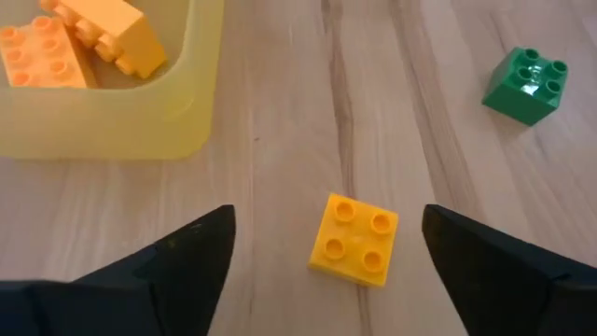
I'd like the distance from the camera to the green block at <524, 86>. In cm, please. Approx. 16.3 centimetres.
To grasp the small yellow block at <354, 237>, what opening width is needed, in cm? Approx. 3.3 centimetres.
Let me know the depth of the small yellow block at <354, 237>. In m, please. Approx. 0.134 metres.
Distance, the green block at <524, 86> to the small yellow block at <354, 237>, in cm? Approx. 12.7 centimetres.
